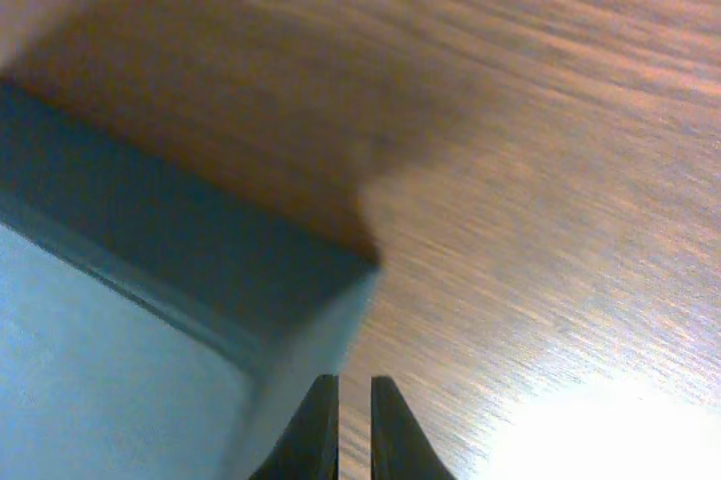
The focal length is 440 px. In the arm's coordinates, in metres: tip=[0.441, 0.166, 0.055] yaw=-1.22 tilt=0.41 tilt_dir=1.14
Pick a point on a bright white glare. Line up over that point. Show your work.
Bright white glare: at (605, 431)
Where the gripper would land: (406, 313)
Gap right in the picture ≈ 0.065 m
Gap up in the picture ≈ -0.034 m
Picture right, in the arm's axes = (cos(yaw), sin(yaw)) = (cos(-1.22), sin(-1.22)) = (0.344, -0.939)
Picture up, in the arm's axes = (-sin(yaw), cos(yaw)) = (0.939, 0.344)
Move = gap right * picture right + gap up * picture up = 0.065 * (0.344, -0.939) + (-0.034) * (0.939, 0.344) = (-0.010, -0.073) m
Goal = tip + move = (0.441, 0.166) + (-0.010, -0.073) = (0.431, 0.093) m
Distance to move = sqrt((-0.010)^2 + (-0.073)^2) = 0.074 m
Lined up before moving (within 0.02 m)? 0.074 >= 0.02, so no
